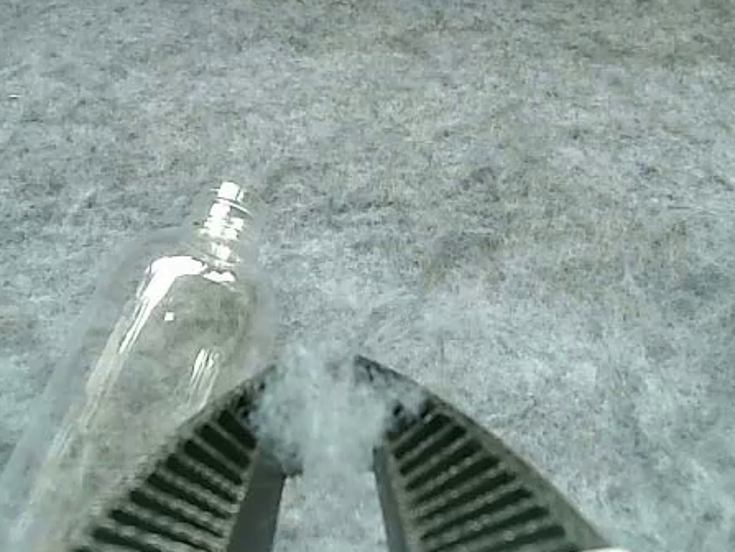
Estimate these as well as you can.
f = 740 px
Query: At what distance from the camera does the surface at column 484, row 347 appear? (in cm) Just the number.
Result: 19.1
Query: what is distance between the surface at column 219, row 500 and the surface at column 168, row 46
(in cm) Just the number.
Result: 17.3
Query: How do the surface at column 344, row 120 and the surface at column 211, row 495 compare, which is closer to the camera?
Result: surface at column 211, row 495
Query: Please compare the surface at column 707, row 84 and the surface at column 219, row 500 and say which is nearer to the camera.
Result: surface at column 219, row 500
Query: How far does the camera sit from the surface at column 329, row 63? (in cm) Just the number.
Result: 23.5
